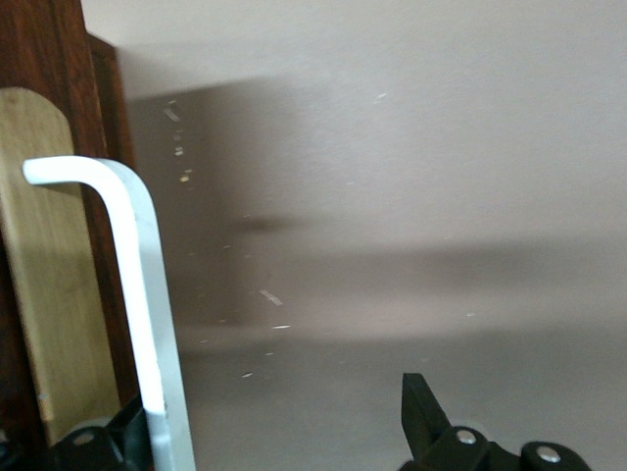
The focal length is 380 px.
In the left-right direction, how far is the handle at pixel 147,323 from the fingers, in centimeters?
3.9 centimeters to the left.

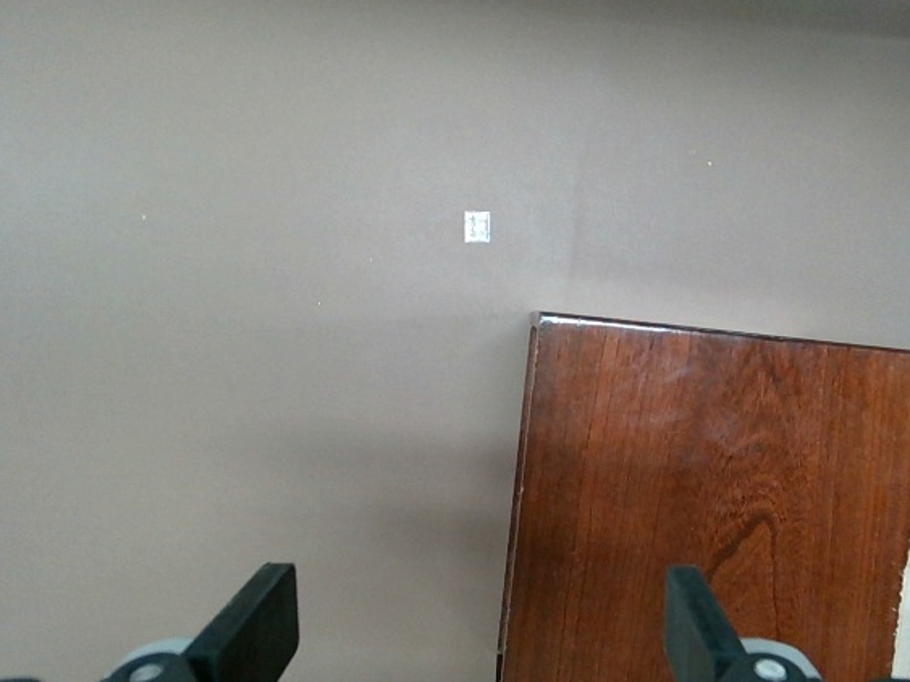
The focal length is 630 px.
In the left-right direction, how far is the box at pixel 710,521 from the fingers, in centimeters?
13.0 centimeters to the right.

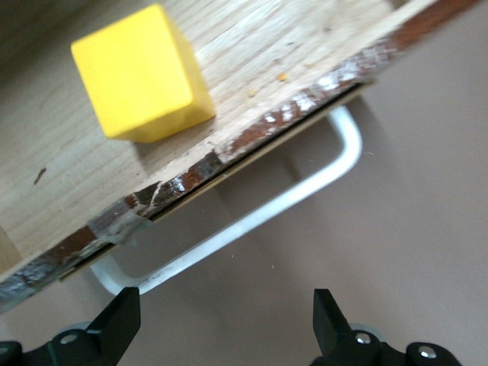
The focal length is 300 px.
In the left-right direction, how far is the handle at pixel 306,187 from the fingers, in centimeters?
4.2 centimeters to the right.

